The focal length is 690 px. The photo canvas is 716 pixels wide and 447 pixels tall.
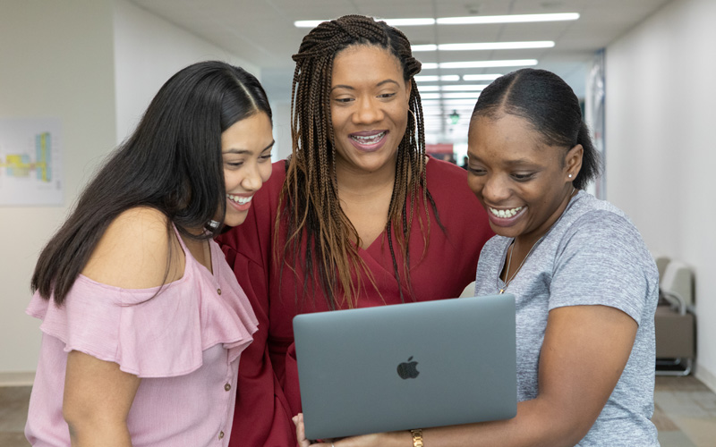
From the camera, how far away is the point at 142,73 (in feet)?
19.6

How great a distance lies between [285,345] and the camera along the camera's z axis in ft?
5.96

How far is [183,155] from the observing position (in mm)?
1303

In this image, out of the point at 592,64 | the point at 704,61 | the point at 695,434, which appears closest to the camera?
the point at 695,434

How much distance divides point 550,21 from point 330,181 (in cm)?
603

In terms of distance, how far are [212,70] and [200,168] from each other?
0.22 meters

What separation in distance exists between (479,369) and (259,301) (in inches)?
31.0

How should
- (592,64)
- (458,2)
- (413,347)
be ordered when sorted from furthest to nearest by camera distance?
(592,64), (458,2), (413,347)

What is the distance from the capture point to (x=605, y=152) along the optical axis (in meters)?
8.97

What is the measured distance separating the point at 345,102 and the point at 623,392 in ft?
3.09

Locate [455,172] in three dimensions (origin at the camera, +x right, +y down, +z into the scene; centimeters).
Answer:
(27, -14, 194)

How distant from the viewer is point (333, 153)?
1.83m

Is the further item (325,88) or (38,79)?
(38,79)

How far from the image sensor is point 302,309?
5.83 feet

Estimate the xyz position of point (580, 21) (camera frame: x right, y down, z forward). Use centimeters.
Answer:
(232, -210, 724)

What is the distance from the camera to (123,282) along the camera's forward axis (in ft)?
3.84

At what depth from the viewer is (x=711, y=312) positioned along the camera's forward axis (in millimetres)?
5160

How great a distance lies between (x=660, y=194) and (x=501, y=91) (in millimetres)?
5638

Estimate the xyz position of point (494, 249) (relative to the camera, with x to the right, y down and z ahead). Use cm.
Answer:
(32, 6, 161)

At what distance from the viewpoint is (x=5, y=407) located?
4.88m

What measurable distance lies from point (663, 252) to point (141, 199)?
6.03m

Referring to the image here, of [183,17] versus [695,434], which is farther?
[183,17]

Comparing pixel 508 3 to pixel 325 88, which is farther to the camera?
pixel 508 3
